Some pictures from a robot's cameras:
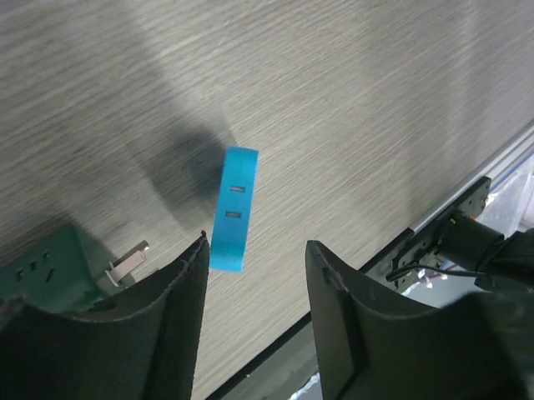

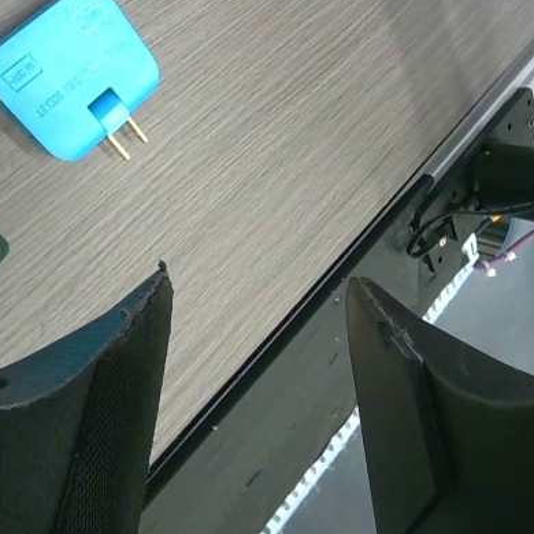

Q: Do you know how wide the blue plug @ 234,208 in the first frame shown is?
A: ~0.017 m
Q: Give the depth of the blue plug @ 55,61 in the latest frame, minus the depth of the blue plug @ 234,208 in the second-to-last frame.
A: 0.062 m
